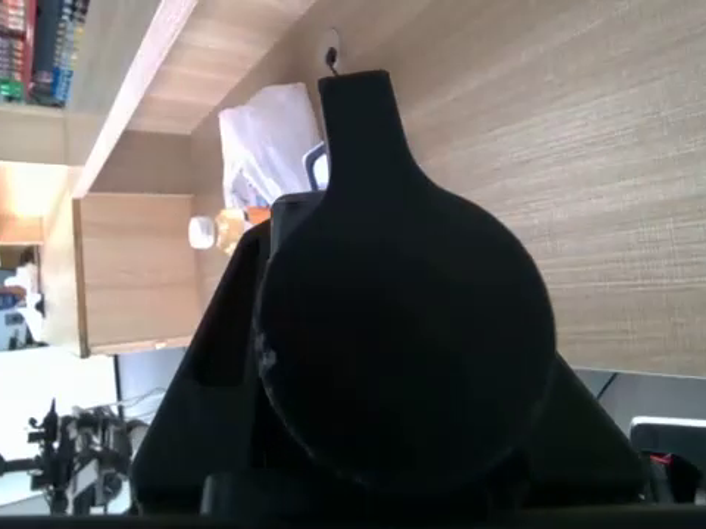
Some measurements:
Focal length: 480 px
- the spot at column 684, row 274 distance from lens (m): 0.34
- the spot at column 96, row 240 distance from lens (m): 0.95
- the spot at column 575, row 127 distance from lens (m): 0.39
